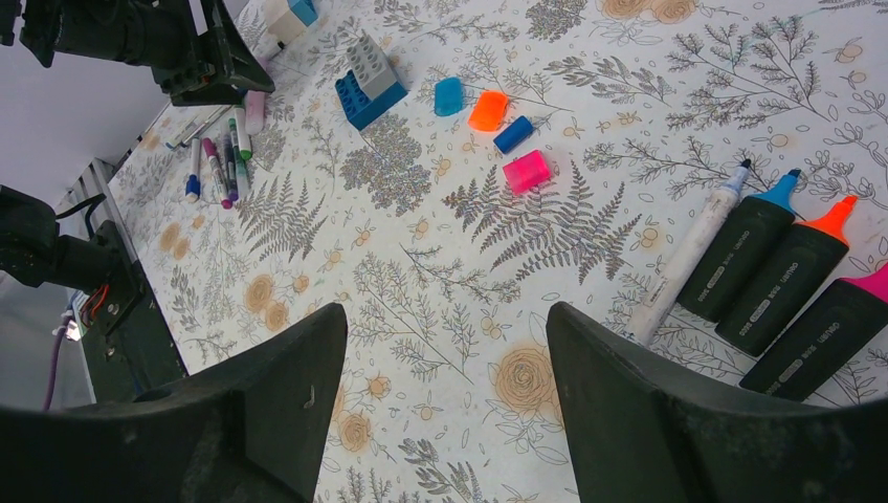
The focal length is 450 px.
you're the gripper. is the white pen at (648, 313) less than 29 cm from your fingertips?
Yes
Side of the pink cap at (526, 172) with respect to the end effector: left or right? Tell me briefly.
From what I can see, right.
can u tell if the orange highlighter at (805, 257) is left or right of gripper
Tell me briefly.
Right, I think.
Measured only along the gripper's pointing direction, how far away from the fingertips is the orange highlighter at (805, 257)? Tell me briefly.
I'd say 6.9 cm.
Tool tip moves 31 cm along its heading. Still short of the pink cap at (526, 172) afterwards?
No
